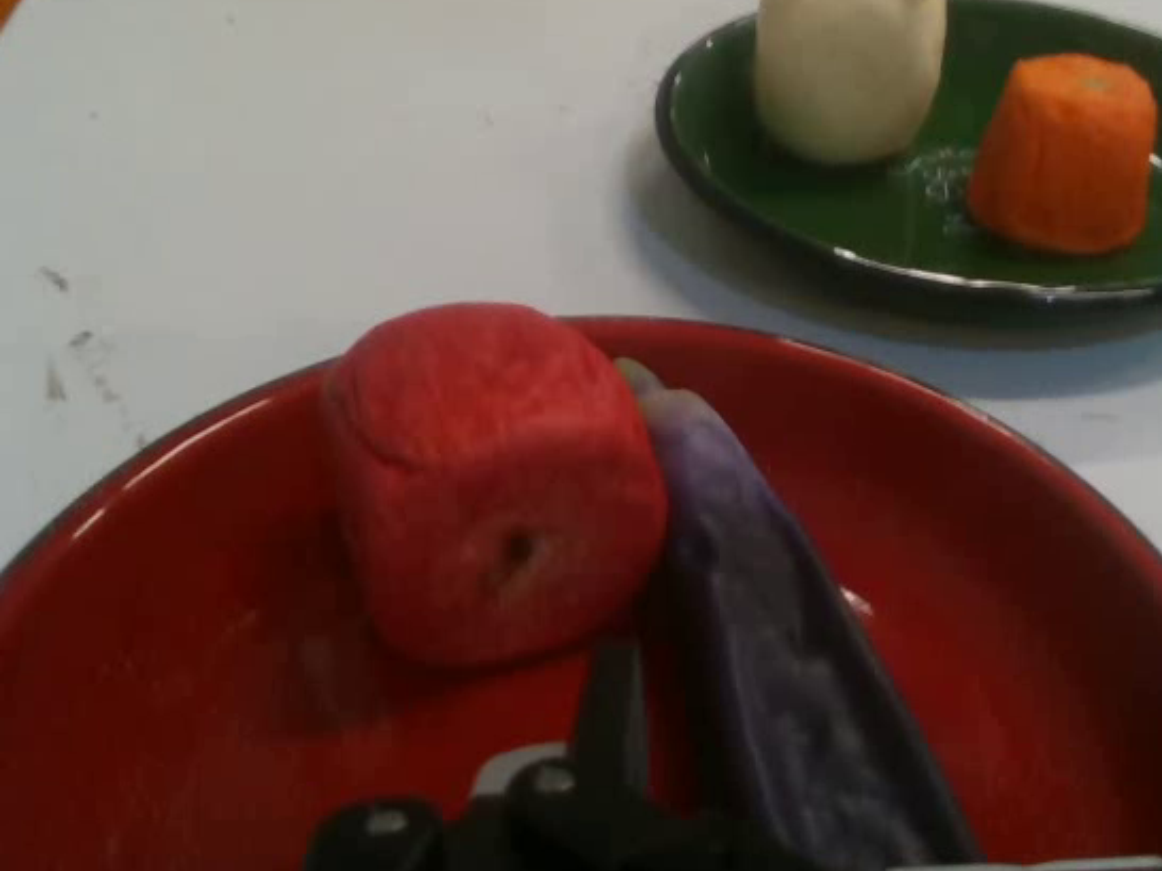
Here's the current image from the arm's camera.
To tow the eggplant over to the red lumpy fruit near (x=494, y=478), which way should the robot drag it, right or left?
left

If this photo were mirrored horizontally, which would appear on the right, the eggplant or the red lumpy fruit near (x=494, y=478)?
the red lumpy fruit

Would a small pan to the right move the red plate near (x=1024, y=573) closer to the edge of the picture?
no

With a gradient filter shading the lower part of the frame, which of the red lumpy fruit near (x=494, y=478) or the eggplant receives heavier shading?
the eggplant

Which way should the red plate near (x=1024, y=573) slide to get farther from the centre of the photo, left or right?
right

